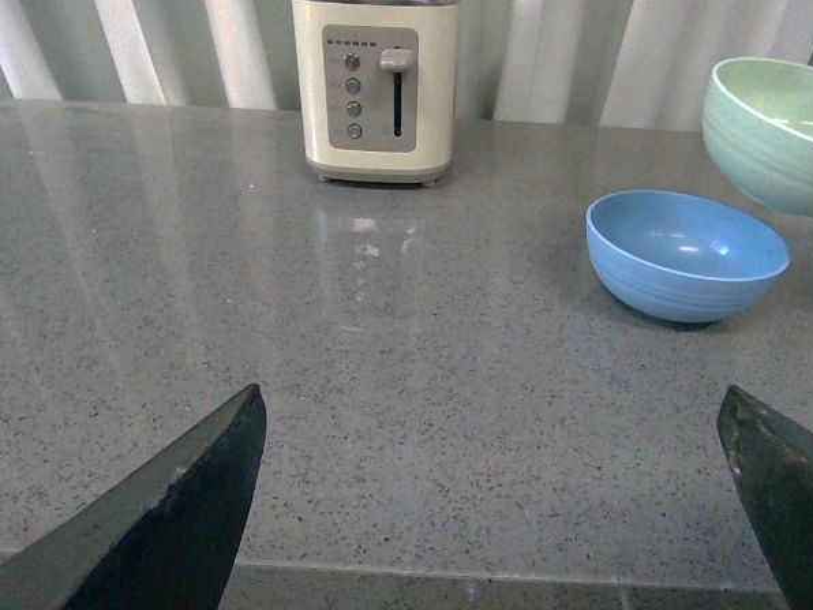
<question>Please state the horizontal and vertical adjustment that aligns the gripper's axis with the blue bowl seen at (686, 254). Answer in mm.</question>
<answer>right: 191 mm and down: 121 mm</answer>
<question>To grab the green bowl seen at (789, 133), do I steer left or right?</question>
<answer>right</answer>
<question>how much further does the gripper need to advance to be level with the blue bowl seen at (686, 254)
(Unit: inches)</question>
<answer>12.2 in</answer>
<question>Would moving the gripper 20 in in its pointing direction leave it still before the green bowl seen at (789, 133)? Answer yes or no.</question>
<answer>no</answer>
